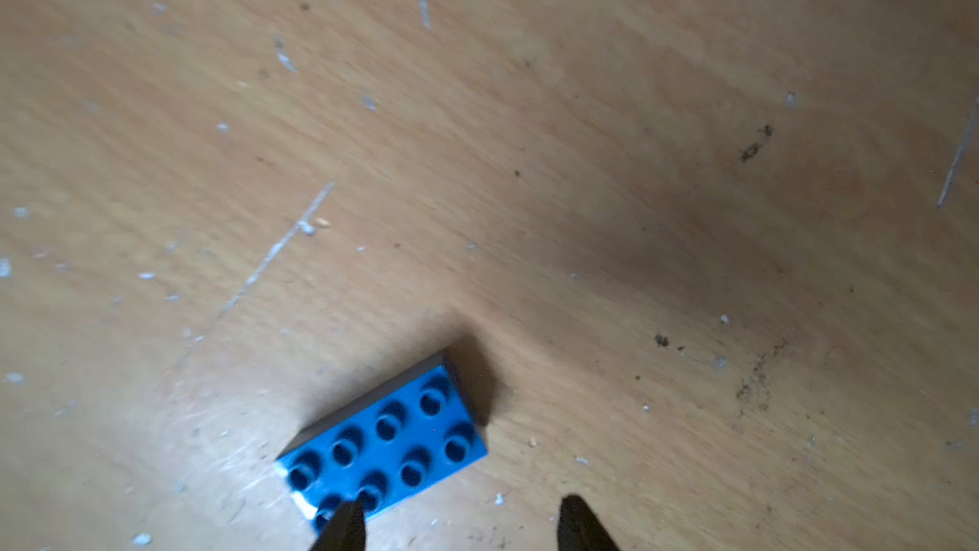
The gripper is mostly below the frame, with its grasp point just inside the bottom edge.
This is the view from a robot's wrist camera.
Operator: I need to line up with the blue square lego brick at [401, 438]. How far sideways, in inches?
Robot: 0.6 inches to the left
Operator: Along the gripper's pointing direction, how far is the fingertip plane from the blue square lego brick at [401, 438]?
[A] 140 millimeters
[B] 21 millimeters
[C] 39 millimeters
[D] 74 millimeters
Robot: [C]
